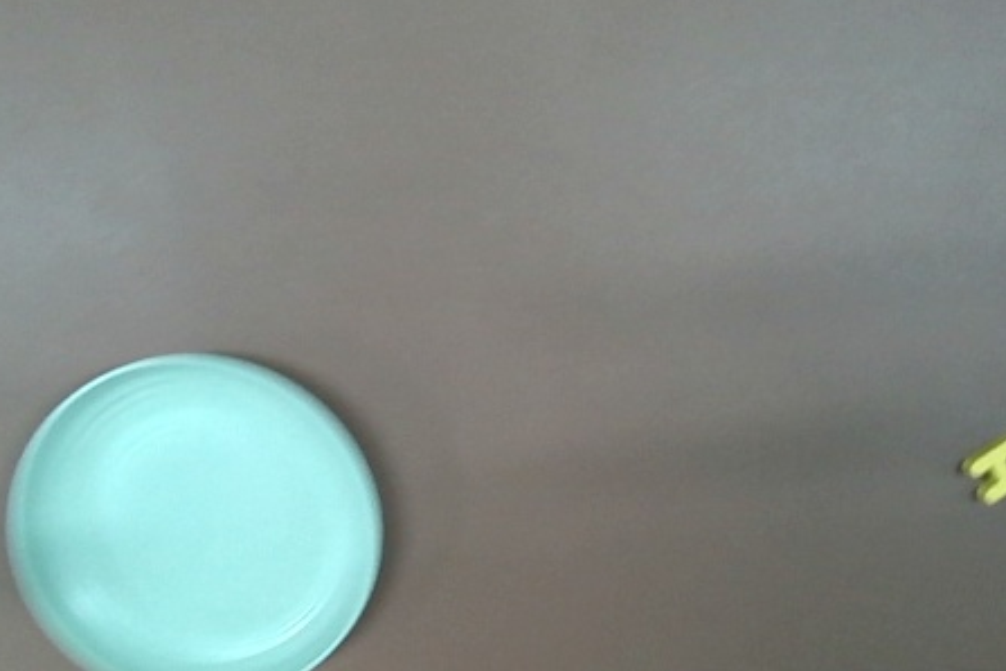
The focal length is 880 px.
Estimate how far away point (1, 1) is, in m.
0.43
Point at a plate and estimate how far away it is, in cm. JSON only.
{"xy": [192, 512], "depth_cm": 49.8}
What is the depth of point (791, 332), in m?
0.49
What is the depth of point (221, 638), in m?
0.51
